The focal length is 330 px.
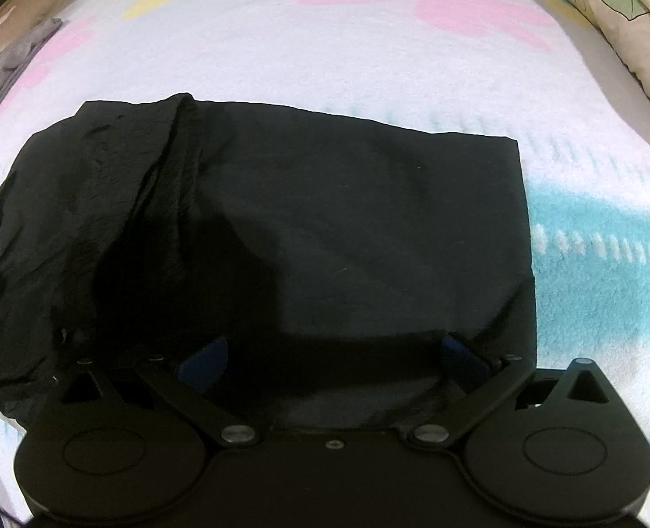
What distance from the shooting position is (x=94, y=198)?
15.2cm

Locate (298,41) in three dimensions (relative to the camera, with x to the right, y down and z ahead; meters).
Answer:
(-0.024, -0.180, 0.222)

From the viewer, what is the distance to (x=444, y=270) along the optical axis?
0.452ft

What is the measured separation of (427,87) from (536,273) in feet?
0.476

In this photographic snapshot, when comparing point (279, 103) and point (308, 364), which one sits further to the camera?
point (279, 103)

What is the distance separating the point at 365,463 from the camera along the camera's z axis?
5.0 centimetres

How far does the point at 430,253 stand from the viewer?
0.140m

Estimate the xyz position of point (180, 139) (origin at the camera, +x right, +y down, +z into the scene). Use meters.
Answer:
(-0.081, -0.069, 0.161)

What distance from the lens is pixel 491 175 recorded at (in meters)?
0.149

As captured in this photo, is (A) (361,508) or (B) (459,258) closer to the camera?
(A) (361,508)

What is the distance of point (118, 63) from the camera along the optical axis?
9.37 inches

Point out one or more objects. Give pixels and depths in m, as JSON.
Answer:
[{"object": "blanket", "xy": [597, 220], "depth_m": 0.164}]

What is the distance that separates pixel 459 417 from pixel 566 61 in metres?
0.351

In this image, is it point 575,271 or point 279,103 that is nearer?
point 575,271

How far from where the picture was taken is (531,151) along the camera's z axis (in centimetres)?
18.1

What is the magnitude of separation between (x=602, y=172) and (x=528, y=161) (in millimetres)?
73

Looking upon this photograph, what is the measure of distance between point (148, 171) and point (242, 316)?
94 mm

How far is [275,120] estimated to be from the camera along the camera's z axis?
0.167 metres
